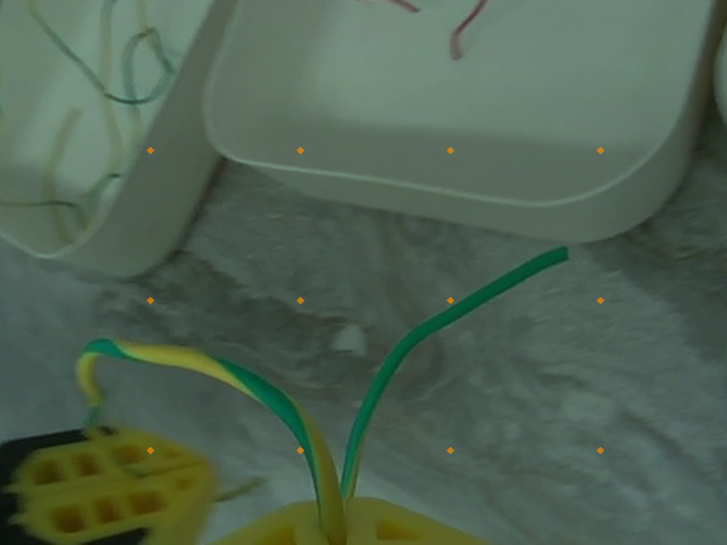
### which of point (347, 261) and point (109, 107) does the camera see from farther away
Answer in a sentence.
Point (109, 107) is the more distant one.

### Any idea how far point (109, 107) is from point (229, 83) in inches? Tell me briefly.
Best guess: 8.1 inches.

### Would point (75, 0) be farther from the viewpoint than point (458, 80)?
Yes.

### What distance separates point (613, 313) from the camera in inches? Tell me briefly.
12.9 inches or so.

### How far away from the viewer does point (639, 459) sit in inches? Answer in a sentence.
Its depth is about 12.0 inches.

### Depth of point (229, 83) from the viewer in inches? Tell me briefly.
Maybe 15.8 inches.

